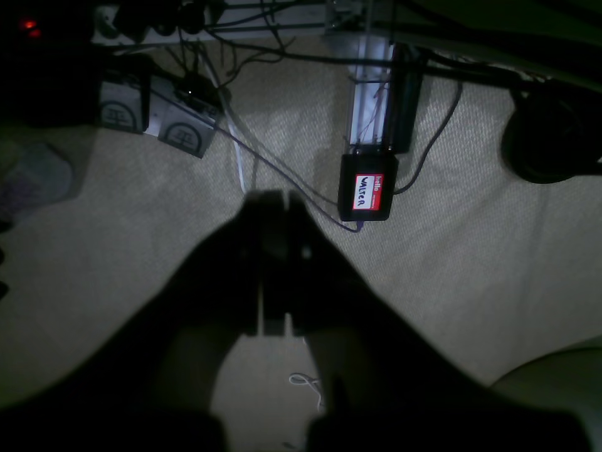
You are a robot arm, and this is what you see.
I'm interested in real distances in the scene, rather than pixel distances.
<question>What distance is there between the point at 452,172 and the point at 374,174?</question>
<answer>18.9 cm</answer>
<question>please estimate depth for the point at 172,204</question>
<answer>70.7 cm</answer>
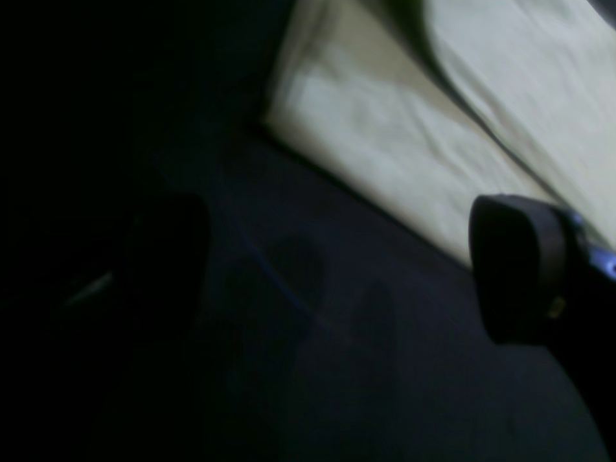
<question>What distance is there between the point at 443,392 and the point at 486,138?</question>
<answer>16.2 cm</answer>
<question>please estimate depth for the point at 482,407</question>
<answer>18.5 cm</answer>
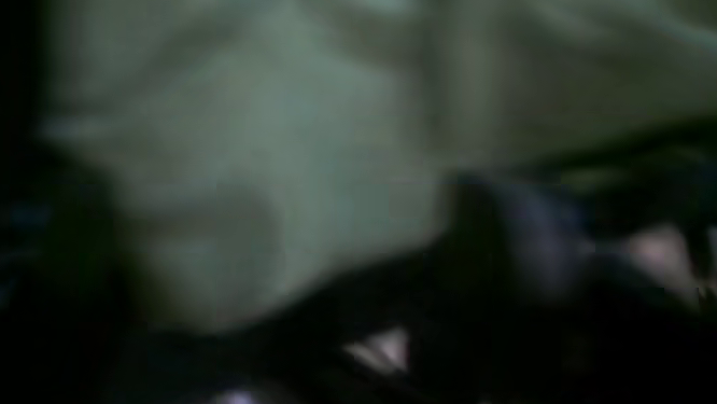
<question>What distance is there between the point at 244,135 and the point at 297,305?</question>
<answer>4.9 cm</answer>
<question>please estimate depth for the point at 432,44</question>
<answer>16.6 cm</answer>
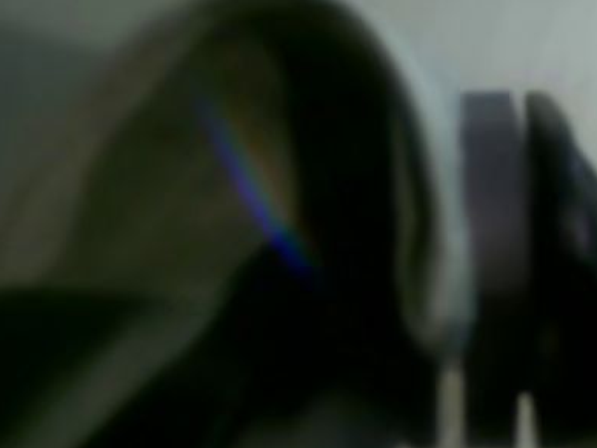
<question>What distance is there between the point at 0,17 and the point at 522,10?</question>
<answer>8.7 cm</answer>
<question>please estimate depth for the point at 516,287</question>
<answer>9.2 cm</answer>
